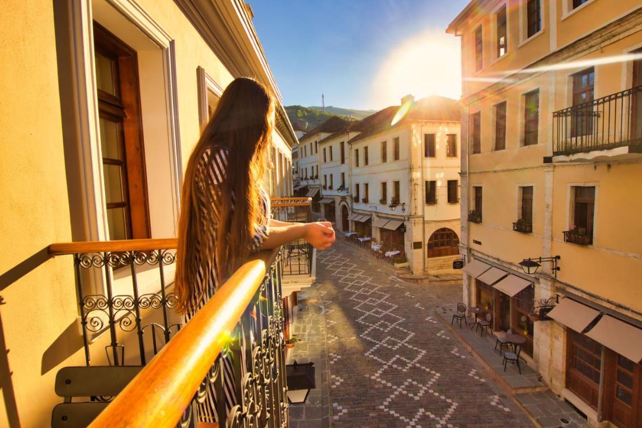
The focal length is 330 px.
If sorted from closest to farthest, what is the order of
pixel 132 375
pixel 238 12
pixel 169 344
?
pixel 169 344, pixel 132 375, pixel 238 12

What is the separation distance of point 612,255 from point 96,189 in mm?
10863

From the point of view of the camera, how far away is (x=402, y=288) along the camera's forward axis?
1967 cm

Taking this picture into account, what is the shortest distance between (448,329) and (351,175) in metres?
19.3

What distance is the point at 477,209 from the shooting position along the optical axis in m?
15.0

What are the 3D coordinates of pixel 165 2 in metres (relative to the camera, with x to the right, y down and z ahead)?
(-1.91, -2.59, 4.06)

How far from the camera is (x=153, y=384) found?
716 mm

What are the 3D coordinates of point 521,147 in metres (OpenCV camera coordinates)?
(7.26, -2.41, 11.86)

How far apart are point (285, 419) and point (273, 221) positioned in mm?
1673

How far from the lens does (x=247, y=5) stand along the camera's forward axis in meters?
7.69

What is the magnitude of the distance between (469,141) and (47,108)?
1591 centimetres

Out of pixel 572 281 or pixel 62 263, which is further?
pixel 572 281

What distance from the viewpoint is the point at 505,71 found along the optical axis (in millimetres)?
12555

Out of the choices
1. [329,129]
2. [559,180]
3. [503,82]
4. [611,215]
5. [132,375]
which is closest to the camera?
[132,375]

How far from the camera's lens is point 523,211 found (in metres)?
12.0

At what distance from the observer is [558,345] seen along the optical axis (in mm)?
10222

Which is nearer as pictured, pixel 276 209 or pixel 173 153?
pixel 173 153

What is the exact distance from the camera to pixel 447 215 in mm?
22506

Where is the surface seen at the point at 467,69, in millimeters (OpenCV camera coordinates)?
(6814, -6678, 15239)

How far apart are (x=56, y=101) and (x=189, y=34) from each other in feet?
9.52

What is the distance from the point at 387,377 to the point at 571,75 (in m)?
11.0

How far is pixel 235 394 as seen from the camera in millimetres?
1631

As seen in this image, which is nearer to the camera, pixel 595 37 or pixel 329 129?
pixel 595 37
